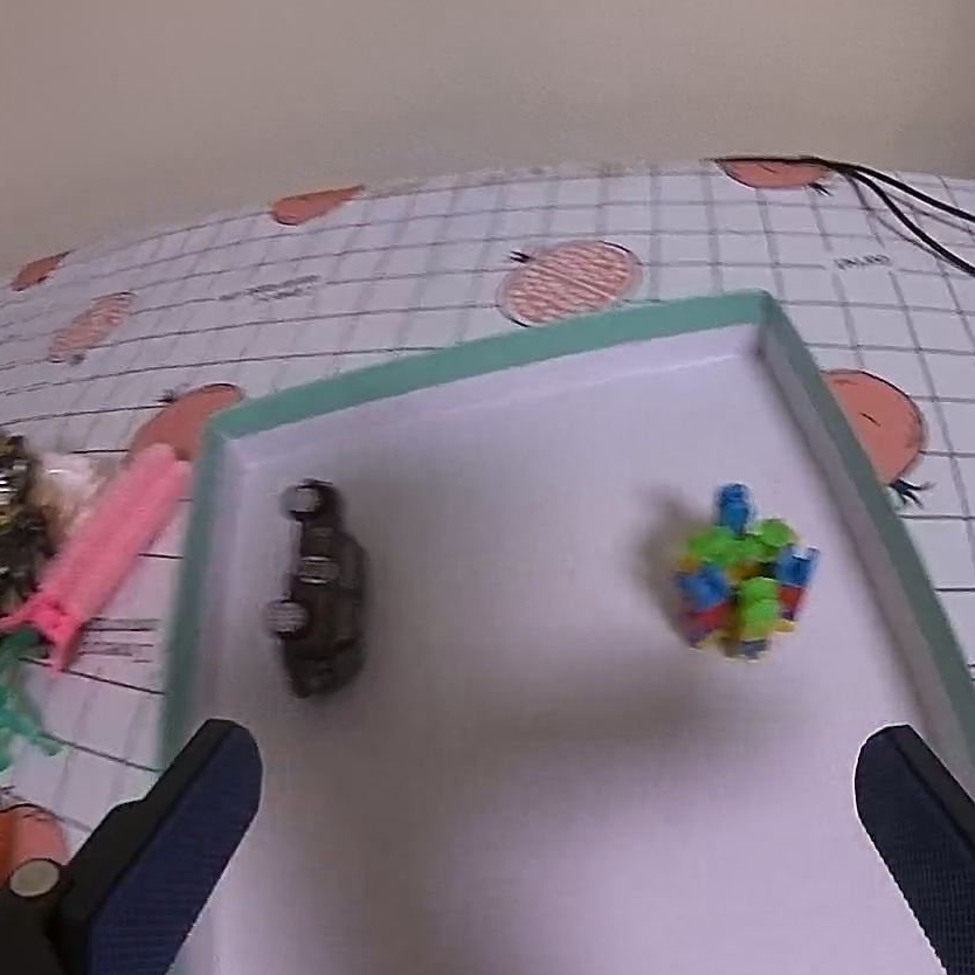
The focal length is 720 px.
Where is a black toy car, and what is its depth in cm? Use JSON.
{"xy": [318, 587], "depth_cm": 20.9}
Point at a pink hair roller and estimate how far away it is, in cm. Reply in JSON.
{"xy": [108, 552], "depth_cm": 24.5}
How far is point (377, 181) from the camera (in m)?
0.43
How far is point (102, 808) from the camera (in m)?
0.21
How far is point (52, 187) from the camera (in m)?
0.47
